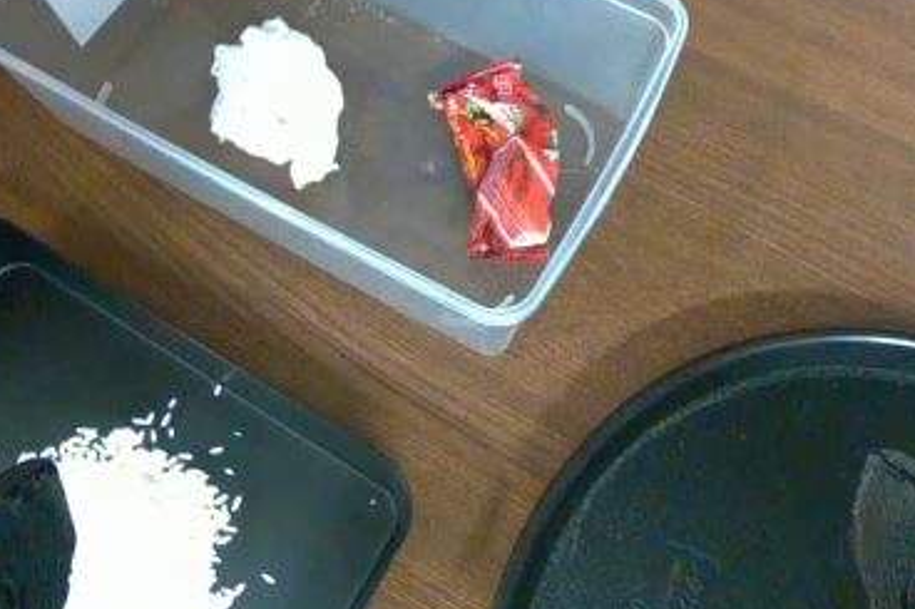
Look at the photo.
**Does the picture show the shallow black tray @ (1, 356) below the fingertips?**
no

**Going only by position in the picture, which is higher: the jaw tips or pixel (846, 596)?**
the jaw tips

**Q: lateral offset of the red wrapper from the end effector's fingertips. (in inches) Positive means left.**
-0.6

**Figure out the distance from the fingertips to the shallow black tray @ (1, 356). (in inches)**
15.2

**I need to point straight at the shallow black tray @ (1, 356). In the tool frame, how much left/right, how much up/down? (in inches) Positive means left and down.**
[9.2, 6.6]

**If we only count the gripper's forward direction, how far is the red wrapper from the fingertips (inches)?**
13.2

